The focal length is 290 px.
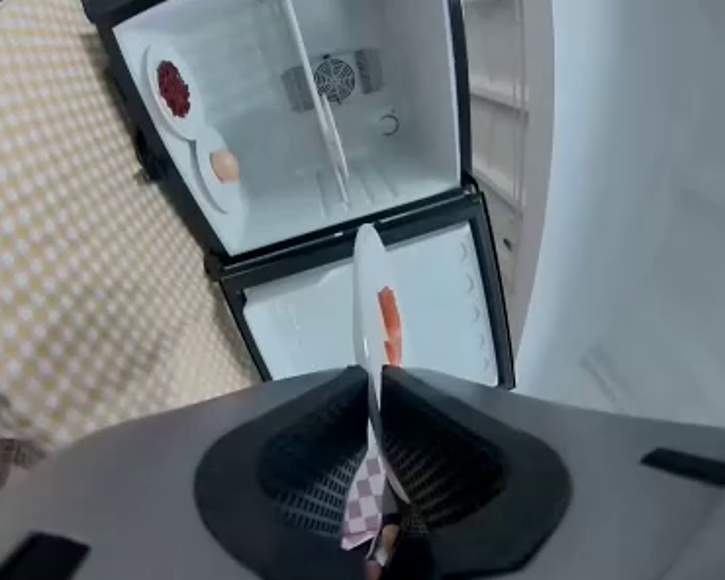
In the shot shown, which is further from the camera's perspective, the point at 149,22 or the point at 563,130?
the point at 563,130

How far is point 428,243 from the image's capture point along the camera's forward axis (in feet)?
1.510

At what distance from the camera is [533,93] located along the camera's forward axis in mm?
1199

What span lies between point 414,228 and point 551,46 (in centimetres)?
136.7

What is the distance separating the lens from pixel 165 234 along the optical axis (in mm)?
379

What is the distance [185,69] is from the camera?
343 mm

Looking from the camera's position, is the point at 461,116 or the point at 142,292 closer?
the point at 142,292

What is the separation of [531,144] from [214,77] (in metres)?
1.707

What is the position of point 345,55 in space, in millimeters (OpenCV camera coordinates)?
(-34, -433, 439)

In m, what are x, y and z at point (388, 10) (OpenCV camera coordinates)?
(0.046, -0.492, 0.376)

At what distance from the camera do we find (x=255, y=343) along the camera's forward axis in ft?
1.513

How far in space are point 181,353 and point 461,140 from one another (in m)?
0.508

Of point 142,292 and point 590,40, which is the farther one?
point 590,40

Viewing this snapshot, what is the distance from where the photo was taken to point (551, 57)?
3.167 ft

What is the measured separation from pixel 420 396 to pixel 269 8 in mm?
586

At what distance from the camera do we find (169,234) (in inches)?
15.26

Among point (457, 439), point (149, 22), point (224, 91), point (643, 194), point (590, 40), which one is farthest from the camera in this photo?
point (643, 194)

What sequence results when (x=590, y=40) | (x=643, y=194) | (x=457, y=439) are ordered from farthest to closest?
(x=643, y=194) > (x=590, y=40) > (x=457, y=439)

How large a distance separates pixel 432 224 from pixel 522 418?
40.8 cm

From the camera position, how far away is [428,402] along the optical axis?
0.087m

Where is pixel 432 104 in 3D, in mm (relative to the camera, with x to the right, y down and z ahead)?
(118, -306, 421)

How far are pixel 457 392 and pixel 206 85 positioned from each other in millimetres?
607

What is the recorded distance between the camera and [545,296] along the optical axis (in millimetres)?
2312
